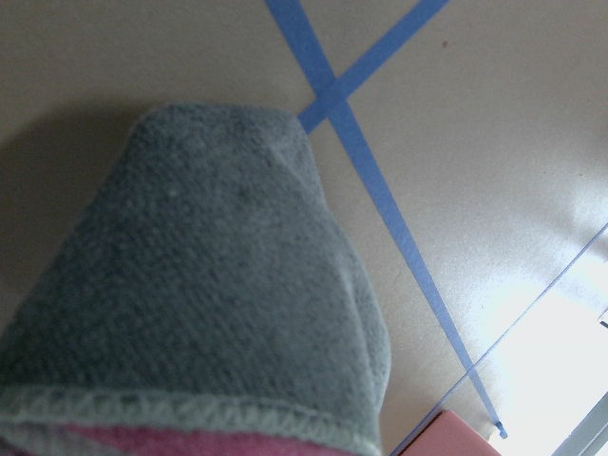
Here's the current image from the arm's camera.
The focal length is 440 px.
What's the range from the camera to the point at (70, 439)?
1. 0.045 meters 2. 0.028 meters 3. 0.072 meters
3
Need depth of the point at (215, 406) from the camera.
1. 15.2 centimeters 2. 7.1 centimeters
2
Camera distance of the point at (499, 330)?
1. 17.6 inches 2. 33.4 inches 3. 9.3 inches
1
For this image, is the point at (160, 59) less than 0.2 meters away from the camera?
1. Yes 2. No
1
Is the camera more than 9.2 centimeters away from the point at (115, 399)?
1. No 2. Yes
1
